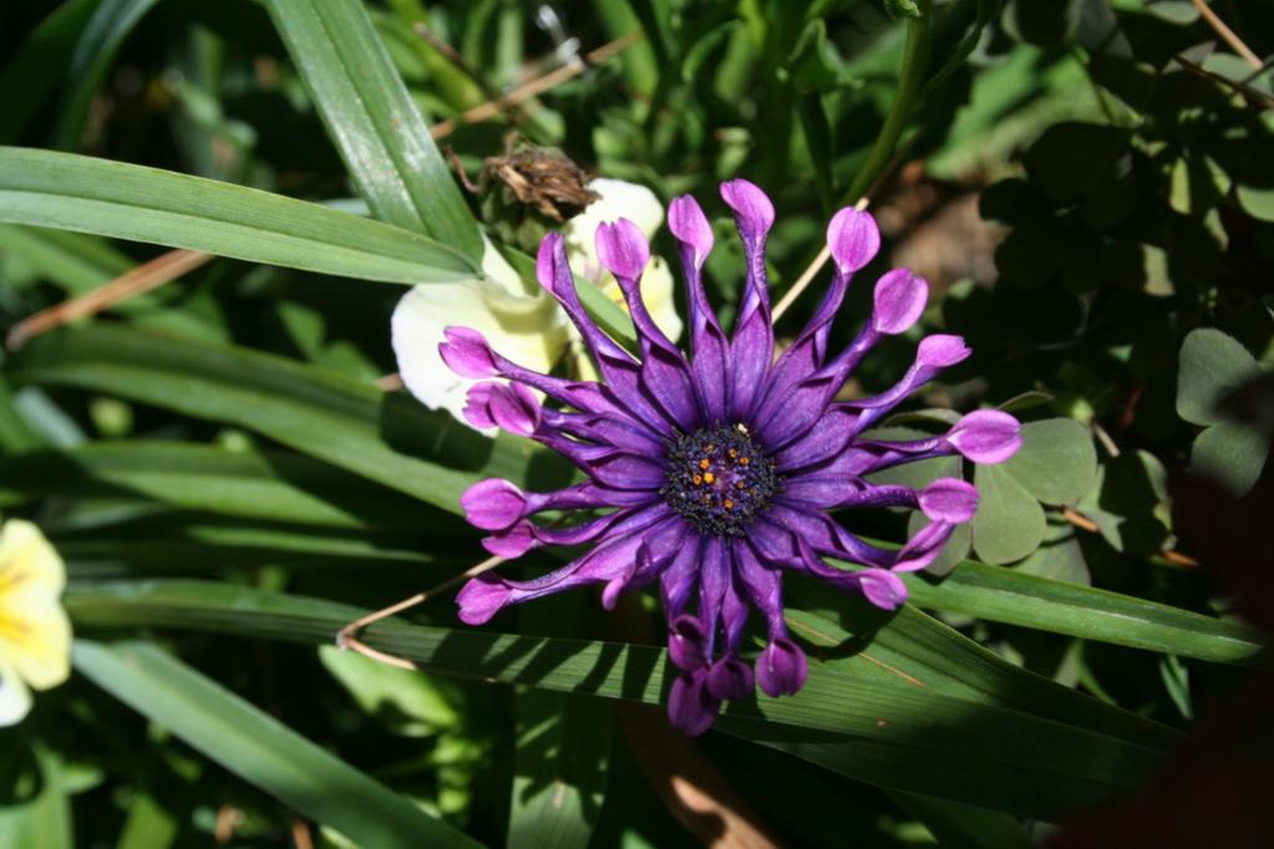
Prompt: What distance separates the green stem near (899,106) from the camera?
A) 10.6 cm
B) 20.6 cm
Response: B)

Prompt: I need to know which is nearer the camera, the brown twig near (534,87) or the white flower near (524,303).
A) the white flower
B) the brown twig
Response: A)

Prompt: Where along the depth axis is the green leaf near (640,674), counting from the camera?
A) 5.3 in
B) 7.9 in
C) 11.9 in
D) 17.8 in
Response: B)

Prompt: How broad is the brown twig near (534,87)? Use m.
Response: 0.002 m

